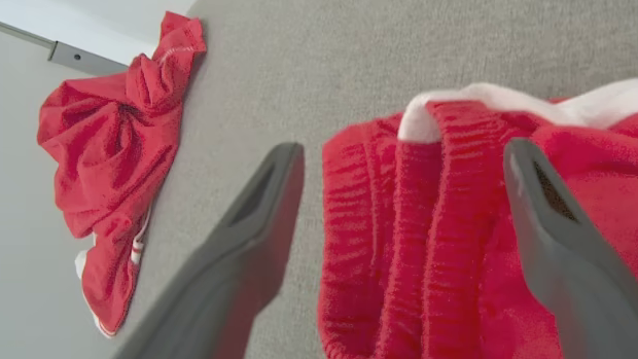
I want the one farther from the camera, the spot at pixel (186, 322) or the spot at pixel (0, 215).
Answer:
spot at pixel (0, 215)
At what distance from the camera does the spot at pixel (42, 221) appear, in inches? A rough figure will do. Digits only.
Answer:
43
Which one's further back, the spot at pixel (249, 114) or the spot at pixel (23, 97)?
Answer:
spot at pixel (23, 97)
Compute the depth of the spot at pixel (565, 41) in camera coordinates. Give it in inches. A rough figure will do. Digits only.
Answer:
7
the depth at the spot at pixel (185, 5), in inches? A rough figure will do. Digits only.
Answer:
29
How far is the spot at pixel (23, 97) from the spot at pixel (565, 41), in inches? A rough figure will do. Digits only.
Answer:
43
